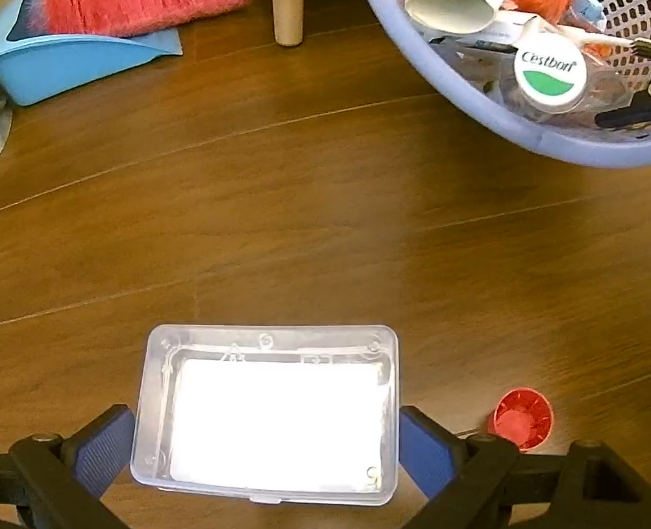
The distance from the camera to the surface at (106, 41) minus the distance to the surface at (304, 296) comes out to 15.8 cm.
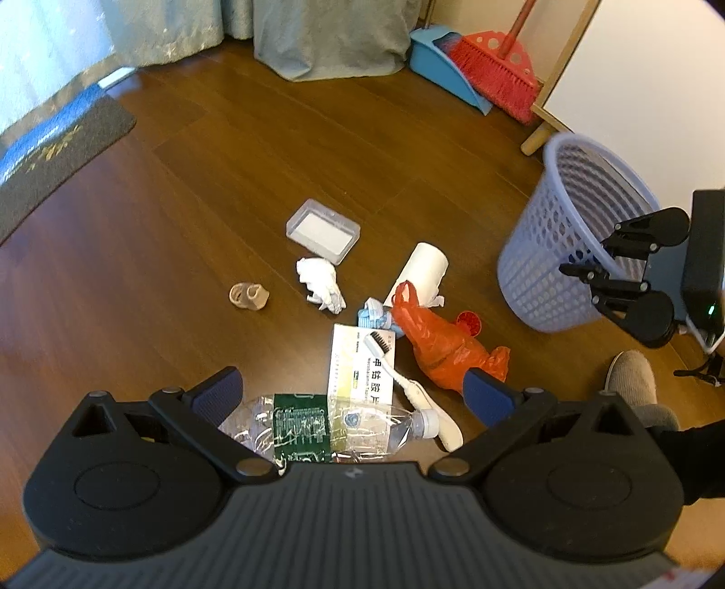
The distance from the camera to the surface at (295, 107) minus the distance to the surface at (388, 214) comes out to 8.6 cm.
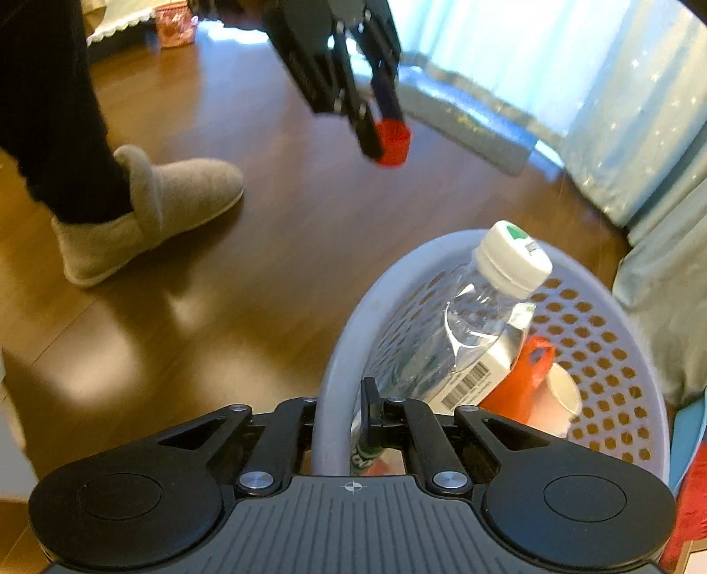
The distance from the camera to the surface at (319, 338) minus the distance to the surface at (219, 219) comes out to -7.6 cm.
